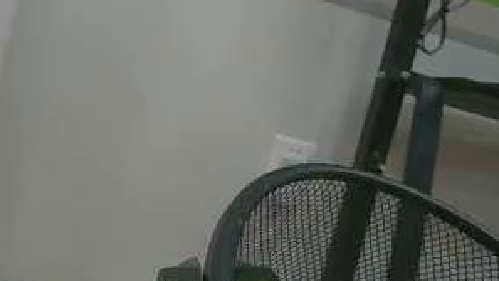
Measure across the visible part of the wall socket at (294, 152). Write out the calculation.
Real size ≈ 8.1 cm
Endpoints: (271, 152), (315, 152)
Apparent size = 315 − 271 = 44 px
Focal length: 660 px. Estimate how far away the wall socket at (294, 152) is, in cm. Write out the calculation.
Depth = focal length × real size ÷ apparent size = 660 × 8.1 ÷ 44 = 121.5 cm
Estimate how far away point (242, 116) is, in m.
1.193
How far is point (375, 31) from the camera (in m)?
1.222
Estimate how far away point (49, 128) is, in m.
1.135
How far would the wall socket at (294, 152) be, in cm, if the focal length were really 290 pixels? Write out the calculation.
Depth = focal length × real size ÷ apparent size = 290 × 8.1 ÷ 44 = 53.4 cm
